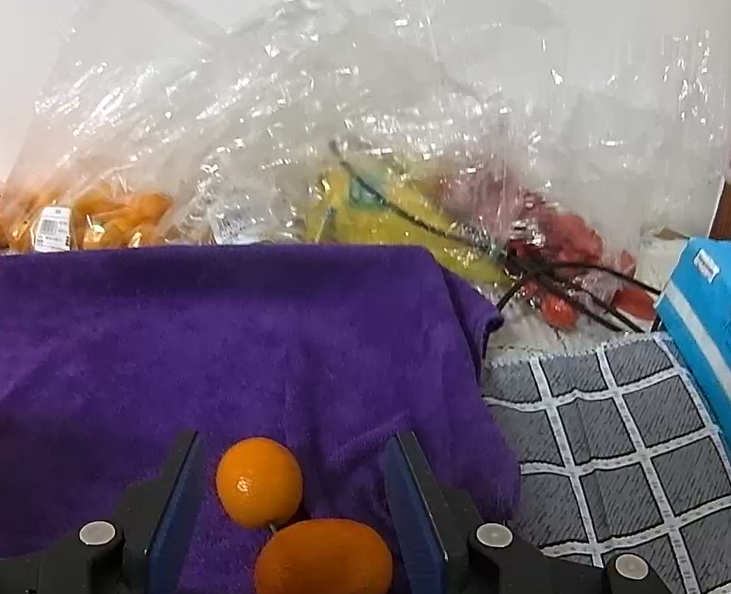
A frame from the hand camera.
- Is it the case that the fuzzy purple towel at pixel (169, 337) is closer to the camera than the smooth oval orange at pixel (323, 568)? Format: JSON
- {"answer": false}
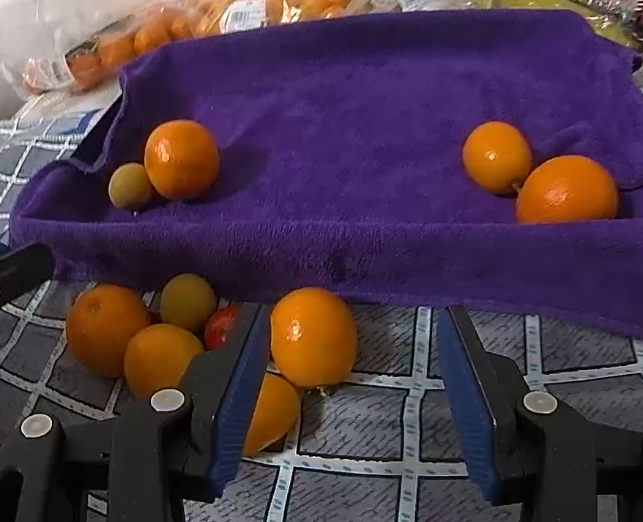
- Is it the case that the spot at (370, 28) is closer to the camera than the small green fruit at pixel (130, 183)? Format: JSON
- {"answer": false}
